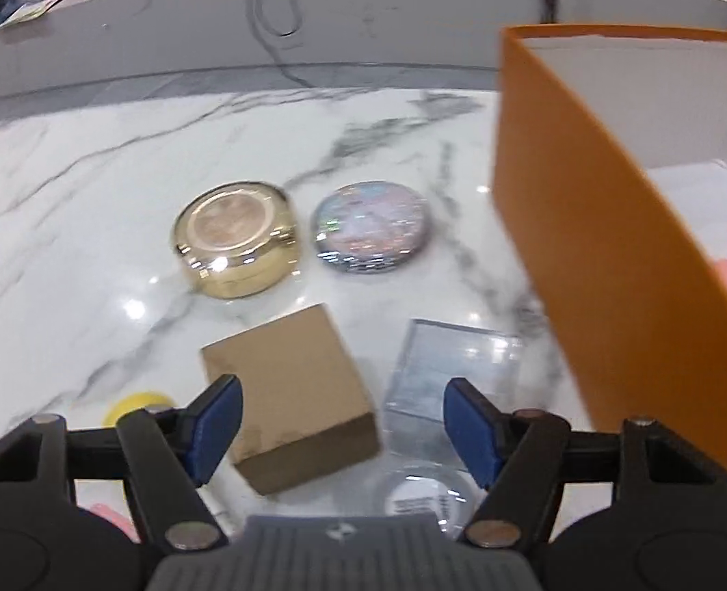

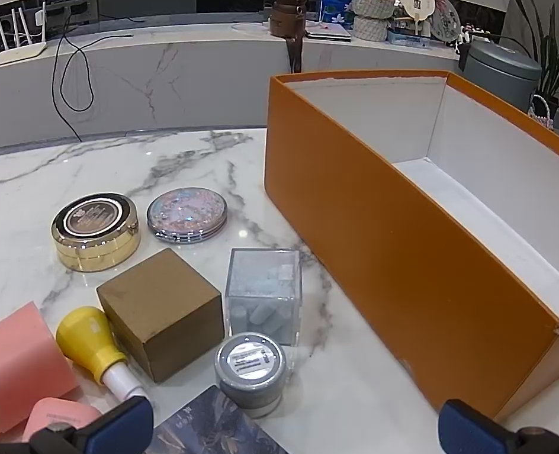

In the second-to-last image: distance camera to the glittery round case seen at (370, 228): 0.295 m
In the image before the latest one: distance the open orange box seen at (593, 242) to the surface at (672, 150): 0.198 m
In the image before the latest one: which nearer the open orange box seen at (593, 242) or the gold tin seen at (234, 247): the open orange box
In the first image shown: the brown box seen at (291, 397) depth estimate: 0.194 m
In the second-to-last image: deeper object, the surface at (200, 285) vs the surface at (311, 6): the surface at (311, 6)
